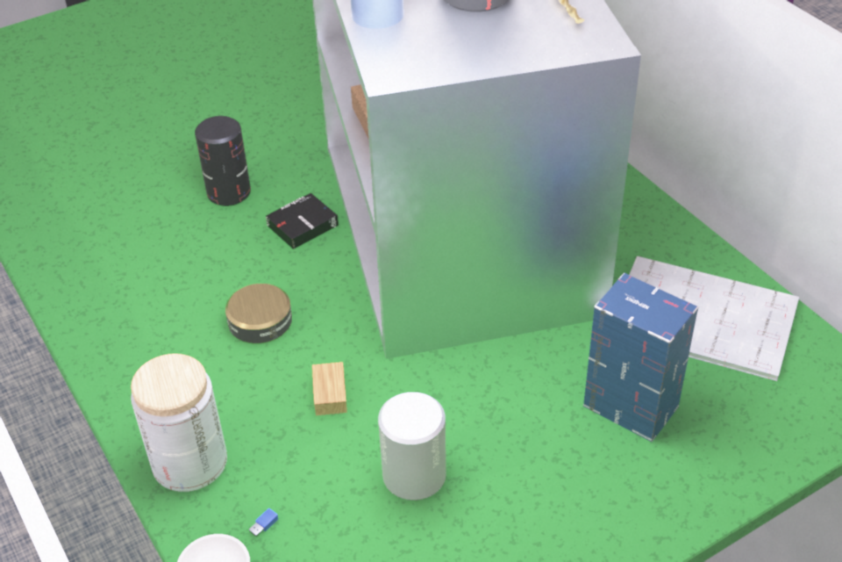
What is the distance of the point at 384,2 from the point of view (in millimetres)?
1280

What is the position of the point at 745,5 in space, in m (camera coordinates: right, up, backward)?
(0.417, 0.354, -1.490)

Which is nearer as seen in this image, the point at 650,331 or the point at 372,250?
the point at 650,331

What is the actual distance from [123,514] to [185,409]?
1.297 meters

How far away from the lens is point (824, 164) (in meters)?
1.478

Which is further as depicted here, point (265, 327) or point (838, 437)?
point (265, 327)

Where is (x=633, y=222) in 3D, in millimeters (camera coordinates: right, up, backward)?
(306, 84, -1666)

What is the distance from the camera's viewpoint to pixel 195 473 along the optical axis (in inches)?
51.98

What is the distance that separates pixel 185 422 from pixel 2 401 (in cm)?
159.1

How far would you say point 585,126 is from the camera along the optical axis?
1.300 metres

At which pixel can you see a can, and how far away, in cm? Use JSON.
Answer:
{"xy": [259, 313], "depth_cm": 150.2}

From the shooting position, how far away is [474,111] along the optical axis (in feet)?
4.103

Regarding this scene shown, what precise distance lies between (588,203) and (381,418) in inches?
14.19

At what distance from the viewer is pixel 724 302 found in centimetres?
153.2

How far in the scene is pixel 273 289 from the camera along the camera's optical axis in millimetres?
1535

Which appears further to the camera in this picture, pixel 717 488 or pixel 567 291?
pixel 567 291

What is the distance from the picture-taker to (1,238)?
1.675 meters

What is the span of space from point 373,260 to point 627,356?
426 mm
